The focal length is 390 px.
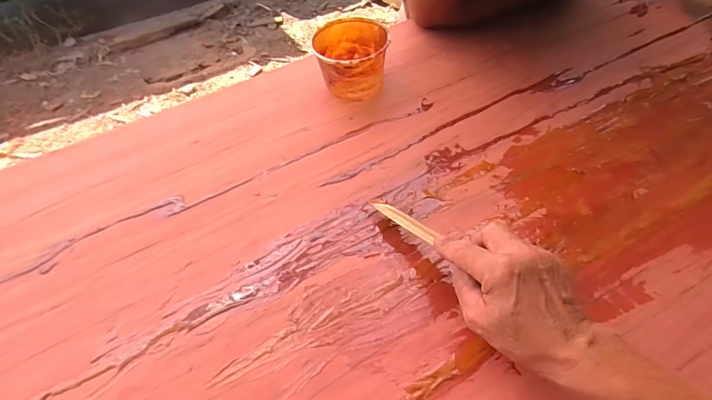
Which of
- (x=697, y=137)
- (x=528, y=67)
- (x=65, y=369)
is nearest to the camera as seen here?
(x=65, y=369)

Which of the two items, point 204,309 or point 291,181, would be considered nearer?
point 204,309

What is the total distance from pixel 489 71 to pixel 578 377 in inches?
19.08

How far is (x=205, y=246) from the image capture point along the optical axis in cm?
45.3

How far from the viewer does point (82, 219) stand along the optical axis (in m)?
0.49

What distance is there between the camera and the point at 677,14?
68.8cm

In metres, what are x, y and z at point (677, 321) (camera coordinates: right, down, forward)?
(0.308, 0.117, 0.365)

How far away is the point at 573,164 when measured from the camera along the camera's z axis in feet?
1.60

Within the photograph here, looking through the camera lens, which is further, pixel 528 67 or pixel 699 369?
pixel 528 67

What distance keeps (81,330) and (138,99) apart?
251.0cm

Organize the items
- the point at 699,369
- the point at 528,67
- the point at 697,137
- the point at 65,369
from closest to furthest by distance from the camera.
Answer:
the point at 699,369
the point at 65,369
the point at 697,137
the point at 528,67

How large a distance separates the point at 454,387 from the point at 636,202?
310 millimetres

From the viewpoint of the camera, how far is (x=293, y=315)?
399 millimetres

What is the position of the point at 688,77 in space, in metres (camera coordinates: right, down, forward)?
(0.502, -0.185, 0.575)

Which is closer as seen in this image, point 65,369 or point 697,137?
point 65,369

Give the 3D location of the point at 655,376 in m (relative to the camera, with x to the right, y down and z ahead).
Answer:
(0.208, 0.123, 0.265)

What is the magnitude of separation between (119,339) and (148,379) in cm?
5.8

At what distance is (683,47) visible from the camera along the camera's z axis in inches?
24.32

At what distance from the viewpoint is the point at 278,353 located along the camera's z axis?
0.38 meters

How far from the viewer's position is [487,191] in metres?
0.47

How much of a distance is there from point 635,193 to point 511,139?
15.8cm

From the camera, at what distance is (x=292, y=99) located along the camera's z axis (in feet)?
2.00

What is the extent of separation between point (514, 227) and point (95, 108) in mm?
2729
